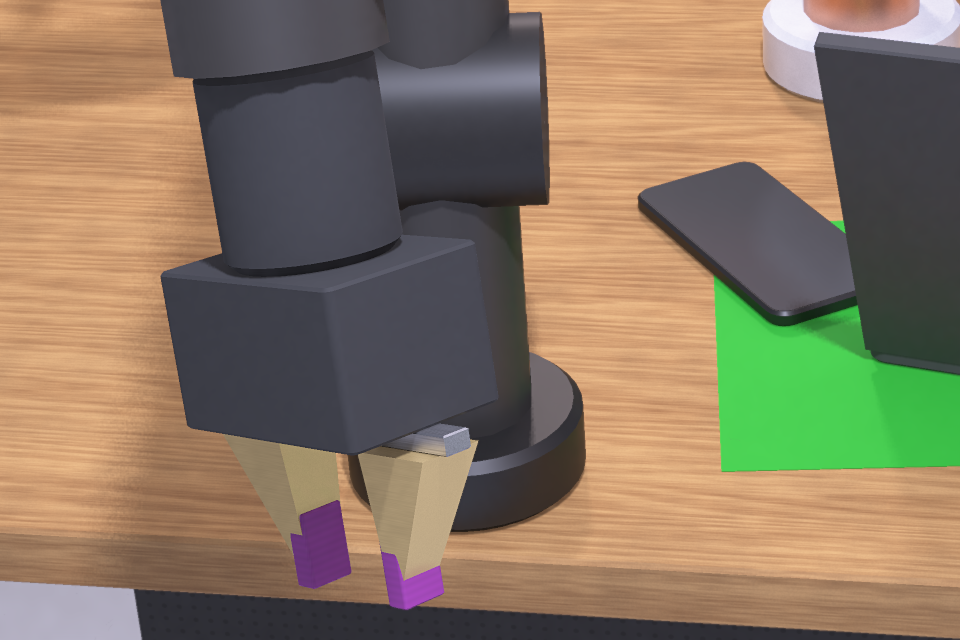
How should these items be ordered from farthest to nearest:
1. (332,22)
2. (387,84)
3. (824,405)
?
(824,405) > (387,84) > (332,22)

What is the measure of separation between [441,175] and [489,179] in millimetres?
19

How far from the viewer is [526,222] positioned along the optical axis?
4.526 feet

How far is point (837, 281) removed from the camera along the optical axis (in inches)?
50.87

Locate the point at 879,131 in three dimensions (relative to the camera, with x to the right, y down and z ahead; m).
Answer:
(0.163, -0.077, 1.111)

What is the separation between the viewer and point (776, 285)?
50.89 inches

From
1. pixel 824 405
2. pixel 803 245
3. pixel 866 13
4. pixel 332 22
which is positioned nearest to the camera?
pixel 332 22

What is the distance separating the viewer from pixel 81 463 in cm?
121.6

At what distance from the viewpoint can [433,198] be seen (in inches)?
42.83

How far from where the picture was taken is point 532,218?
1.383 meters

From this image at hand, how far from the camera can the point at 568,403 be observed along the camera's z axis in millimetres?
1168

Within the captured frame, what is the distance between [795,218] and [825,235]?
0.074 ft

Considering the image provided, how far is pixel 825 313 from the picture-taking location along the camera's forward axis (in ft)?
4.199

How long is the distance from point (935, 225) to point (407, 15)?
24.9 cm

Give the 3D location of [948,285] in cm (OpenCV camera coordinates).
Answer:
(20.2, -1.5, 118.0)

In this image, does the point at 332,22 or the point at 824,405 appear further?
the point at 824,405

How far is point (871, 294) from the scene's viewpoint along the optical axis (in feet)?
3.951

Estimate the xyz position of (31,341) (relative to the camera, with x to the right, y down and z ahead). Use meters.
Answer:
(-0.215, 0.010, 1.310)

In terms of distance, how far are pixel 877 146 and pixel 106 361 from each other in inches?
15.37

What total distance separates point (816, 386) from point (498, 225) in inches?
7.95

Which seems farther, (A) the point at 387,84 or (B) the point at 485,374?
(A) the point at 387,84

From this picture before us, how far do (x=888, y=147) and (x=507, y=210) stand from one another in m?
0.159

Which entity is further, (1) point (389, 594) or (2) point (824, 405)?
(2) point (824, 405)
